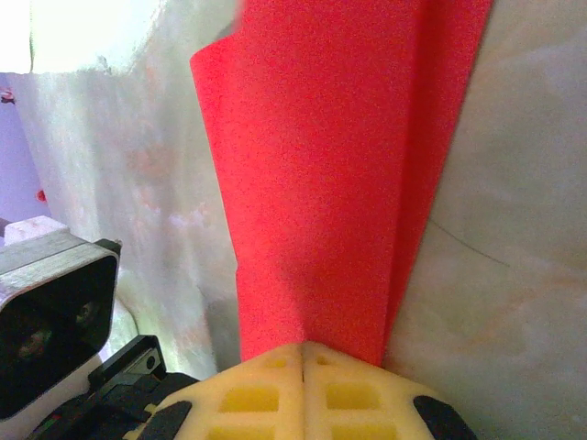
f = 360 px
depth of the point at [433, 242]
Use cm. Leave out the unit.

6.3

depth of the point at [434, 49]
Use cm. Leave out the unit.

5.3

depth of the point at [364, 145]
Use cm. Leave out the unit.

6.5

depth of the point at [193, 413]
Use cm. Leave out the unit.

6.0

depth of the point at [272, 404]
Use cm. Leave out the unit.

7.0

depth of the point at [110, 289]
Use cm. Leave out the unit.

13.2

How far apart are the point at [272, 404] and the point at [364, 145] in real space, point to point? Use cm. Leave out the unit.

5.3

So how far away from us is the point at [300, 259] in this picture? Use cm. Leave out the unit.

8.6

